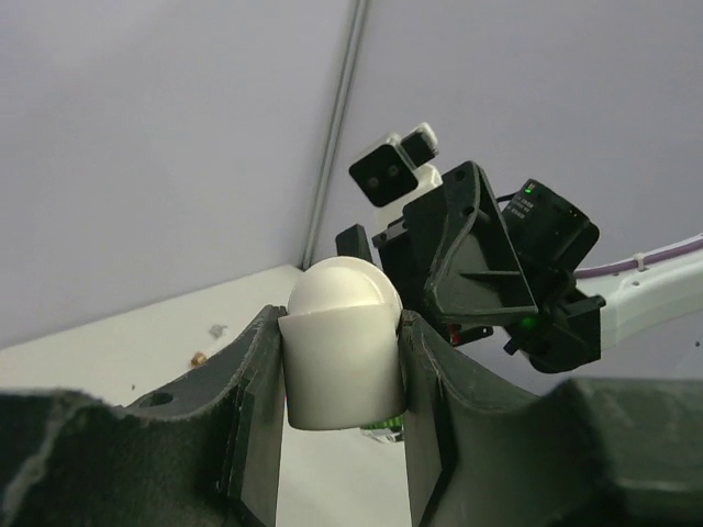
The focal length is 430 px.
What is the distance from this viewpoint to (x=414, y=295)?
0.913 feet

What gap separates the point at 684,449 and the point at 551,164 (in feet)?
2.74

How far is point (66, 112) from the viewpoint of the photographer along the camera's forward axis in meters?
0.56

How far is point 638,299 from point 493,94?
0.57 meters

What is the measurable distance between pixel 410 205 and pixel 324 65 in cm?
73.0

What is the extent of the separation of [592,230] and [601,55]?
0.54 metres

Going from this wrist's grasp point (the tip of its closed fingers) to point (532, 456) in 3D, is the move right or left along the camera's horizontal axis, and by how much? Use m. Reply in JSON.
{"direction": "right", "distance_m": 0.022}

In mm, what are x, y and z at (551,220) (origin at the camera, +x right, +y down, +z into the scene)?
(142, -33, 307)

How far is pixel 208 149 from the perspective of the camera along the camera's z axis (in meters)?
0.76

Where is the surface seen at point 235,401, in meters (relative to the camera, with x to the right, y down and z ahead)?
(-0.021, 0.024, 0.078)

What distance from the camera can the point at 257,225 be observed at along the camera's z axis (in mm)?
946

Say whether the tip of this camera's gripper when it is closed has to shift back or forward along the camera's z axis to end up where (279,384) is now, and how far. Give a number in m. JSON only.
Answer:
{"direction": "back", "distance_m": 0.027}

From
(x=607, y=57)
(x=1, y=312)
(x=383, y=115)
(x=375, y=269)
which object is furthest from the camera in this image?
(x=383, y=115)

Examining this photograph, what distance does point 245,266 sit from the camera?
968mm

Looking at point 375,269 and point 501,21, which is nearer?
point 375,269

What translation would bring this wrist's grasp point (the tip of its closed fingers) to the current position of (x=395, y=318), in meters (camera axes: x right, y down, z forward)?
(0.016, -0.002, -0.019)

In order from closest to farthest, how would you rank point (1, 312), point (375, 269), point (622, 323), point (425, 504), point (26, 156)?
1. point (425, 504)
2. point (375, 269)
3. point (622, 323)
4. point (26, 156)
5. point (1, 312)

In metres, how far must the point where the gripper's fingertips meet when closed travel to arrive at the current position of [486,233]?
0.13

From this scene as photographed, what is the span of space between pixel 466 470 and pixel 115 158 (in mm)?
705

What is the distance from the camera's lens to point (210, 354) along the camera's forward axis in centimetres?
67.7

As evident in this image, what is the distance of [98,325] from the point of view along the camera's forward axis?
702 mm

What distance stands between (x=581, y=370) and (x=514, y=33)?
0.63 metres

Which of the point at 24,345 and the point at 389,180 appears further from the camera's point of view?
the point at 24,345

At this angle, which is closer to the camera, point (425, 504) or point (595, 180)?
point (425, 504)

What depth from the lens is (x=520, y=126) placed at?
78.7 cm

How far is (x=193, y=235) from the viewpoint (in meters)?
0.81

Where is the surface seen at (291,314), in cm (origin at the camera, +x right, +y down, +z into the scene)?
(-1.8, 1.4, 12.7)
